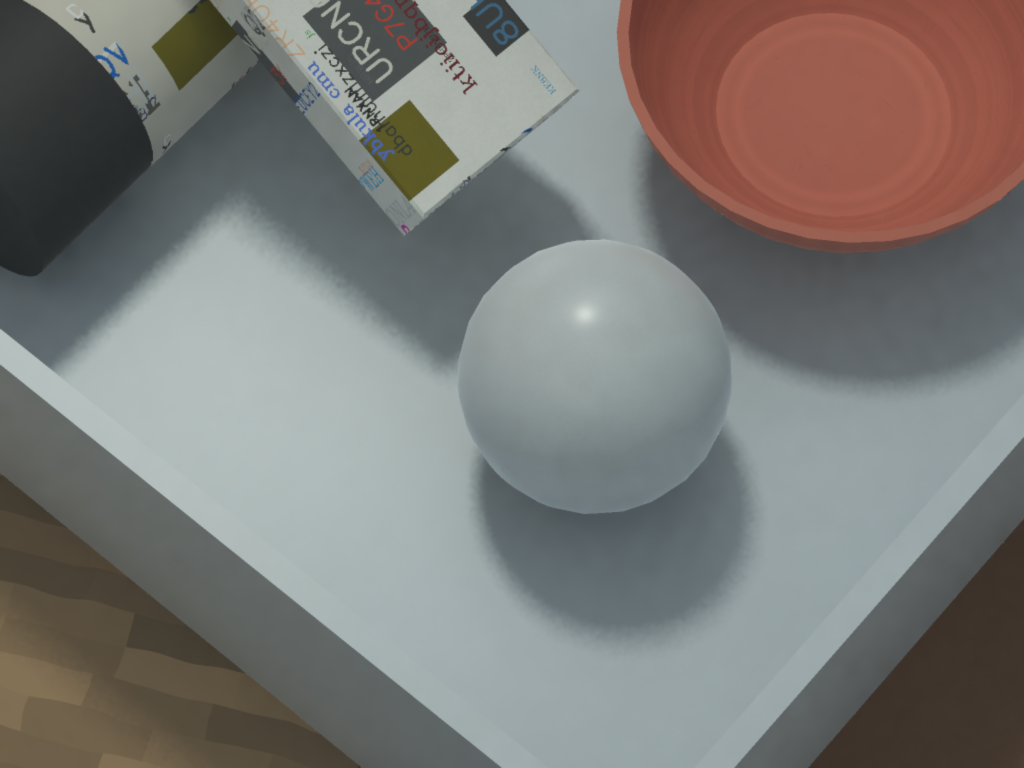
Guess how far the ball at column 594, row 376 is from the lens. In cm, please.
Answer:
Somewhere near 88.3 cm.
distance from camera to the spot at pixel column 517, row 588? In cm, please.
Answer:
Its depth is about 92.8 cm.
Please compute the straight-line distance between the ball at column 594, row 376 and the spot at pixel column 724, row 149. In cm, please.
Answer:
They're about 11.8 cm apart.
How far is the spot at pixel column 324, row 678 from me, looking through this camera? In cm, please.
Answer:
Somewhere near 87.6 cm.
I'd like the distance from the camera to the spot at pixel column 404, row 29. In cm, please.
Answer:
It's about 93.0 cm away.
